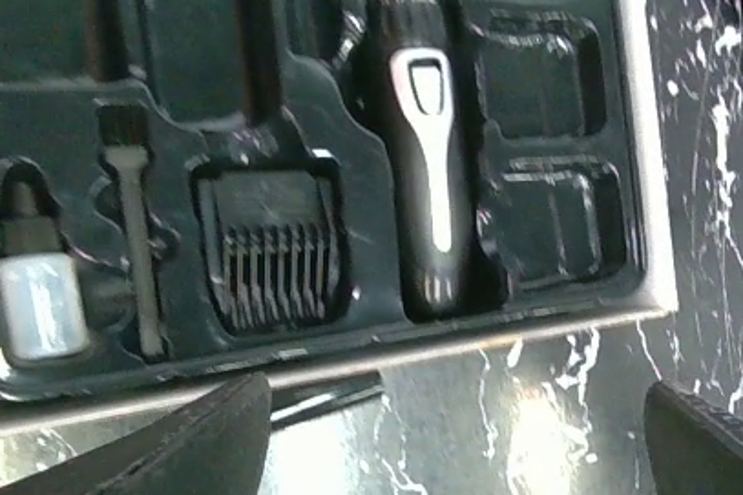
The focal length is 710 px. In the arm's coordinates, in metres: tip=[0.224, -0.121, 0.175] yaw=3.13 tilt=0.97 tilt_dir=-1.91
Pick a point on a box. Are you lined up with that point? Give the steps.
Box: pixel (517, 335)
Spot straight below the gripper: (321, 360)
Error right in the image ≈ 0.078 m
Error up in the image ≈ 0.009 m
Image right, in the arm's axes = (cos(yaw), sin(yaw)) = (cos(3.13), sin(3.13)) = (-1.000, 0.012)
Image up, in the arm's axes = (-sin(yaw), cos(yaw)) = (-0.012, -1.000)
Move = error right * image right + error up * image up = 0.078 * (-1.000, 0.012) + 0.009 * (-0.012, -1.000) = (-0.078, -0.008) m
Target = tip + move = (0.224, -0.121) + (-0.078, -0.008) = (0.146, -0.129) m
Distance to move = sqrt((-0.078)^2 + (-0.008)^2) = 0.078 m
Lined up (within 0.02 m)? 0.078 >= 0.02, so no
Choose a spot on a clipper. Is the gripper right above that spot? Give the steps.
Clipper: pixel (422, 154)
Spot straight below the gripper: (321, 360)
Error right in the image ≈ 0.039 m
Error up in the image ≈ 0.077 m
Image right, in the arm's axes = (cos(yaw), sin(yaw)) = (cos(3.13), sin(3.13)) = (-1.000, 0.012)
Image up, in the arm's axes = (-sin(yaw), cos(yaw)) = (-0.012, -1.000)
Move = error right * image right + error up * image up = 0.039 * (-1.000, 0.012) + 0.077 * (-0.012, -1.000) = (-0.040, -0.077) m
Target = tip + move = (0.224, -0.121) + (-0.040, -0.077) = (0.184, -0.198) m
Distance to move = sqrt((-0.040)^2 + (-0.077)^2) = 0.087 m
Lined up (within 0.02 m)? 0.087 >= 0.02, so no
